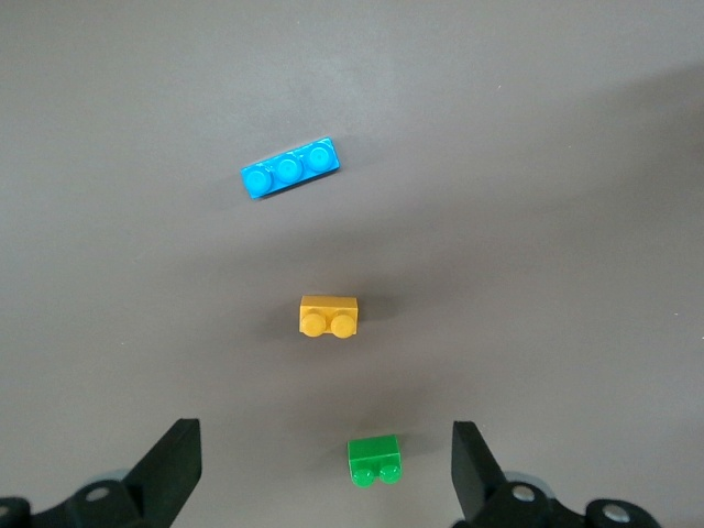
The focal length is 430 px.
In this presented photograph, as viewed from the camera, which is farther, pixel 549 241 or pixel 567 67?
pixel 549 241

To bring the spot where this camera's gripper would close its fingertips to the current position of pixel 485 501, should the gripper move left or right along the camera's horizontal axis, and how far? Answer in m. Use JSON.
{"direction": "right", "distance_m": 0.048}

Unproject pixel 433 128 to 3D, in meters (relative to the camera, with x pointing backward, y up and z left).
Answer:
(-0.455, 0.150, -0.084)

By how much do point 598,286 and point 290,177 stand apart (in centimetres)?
38.8

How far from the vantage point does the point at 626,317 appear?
52.7 cm

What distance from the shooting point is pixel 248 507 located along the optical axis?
566 millimetres

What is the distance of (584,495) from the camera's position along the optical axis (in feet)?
1.96

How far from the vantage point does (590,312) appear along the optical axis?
523 mm

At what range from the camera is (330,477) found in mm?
561

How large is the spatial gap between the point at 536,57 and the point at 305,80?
24.3 centimetres

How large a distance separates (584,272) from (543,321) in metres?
0.08

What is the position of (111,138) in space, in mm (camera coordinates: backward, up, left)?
(-437, 135, 252)

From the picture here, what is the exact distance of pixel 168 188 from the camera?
1.490ft

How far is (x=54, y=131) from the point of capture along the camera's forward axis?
43.2 cm

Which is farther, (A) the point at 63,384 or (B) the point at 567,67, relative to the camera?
(A) the point at 63,384

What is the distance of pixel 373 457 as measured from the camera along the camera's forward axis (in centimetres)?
51.1

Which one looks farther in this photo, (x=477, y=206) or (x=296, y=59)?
(x=477, y=206)

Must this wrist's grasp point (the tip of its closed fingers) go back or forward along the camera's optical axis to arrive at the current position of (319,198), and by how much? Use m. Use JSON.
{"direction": "forward", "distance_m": 0.303}

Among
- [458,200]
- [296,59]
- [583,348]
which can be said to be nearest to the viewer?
[296,59]

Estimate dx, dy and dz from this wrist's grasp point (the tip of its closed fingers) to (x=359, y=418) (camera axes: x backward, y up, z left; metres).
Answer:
(-0.376, -0.128, -0.015)

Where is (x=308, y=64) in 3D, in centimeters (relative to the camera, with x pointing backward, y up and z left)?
(-43.2, 20.8, 4.8)

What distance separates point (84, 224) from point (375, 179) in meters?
0.32

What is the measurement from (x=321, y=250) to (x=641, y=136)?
0.38m

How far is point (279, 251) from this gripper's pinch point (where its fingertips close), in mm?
334

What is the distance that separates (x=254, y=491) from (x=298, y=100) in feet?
1.60

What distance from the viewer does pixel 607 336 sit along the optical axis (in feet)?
1.75

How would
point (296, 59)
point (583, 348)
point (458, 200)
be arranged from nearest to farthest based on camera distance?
point (296, 59)
point (458, 200)
point (583, 348)
